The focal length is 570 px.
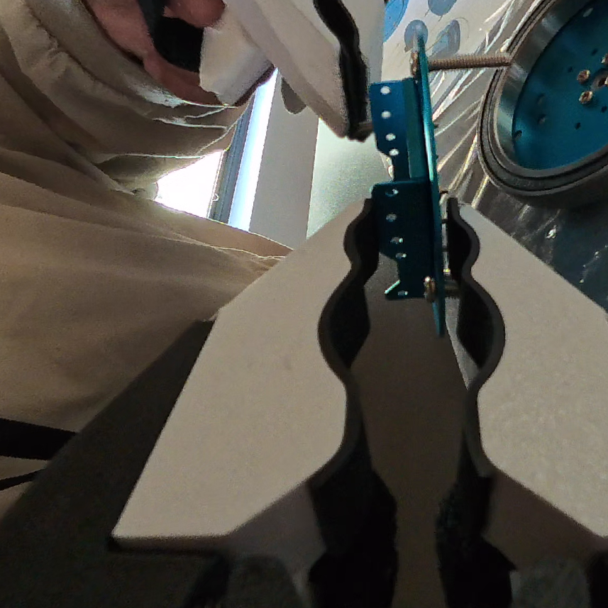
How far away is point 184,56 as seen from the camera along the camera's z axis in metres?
0.22

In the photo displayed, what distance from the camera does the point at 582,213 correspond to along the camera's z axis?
6.48 inches

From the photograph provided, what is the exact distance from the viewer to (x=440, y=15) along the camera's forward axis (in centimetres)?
29.8

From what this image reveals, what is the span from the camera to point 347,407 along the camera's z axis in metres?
0.08

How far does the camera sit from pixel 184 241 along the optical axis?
13.66 inches

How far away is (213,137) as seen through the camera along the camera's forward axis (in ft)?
1.24

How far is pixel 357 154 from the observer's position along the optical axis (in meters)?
0.33

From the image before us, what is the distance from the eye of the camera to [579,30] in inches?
7.24
